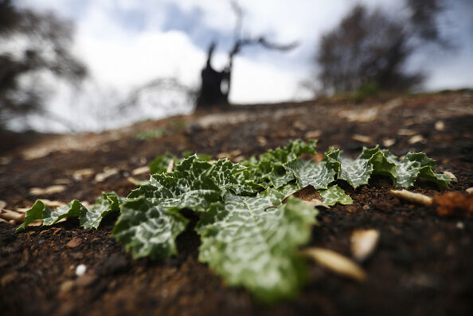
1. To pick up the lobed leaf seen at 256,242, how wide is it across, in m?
0.054
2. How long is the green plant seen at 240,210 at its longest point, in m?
0.274
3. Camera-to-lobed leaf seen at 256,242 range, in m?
0.127
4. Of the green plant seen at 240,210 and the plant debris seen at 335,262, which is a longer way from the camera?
green plant
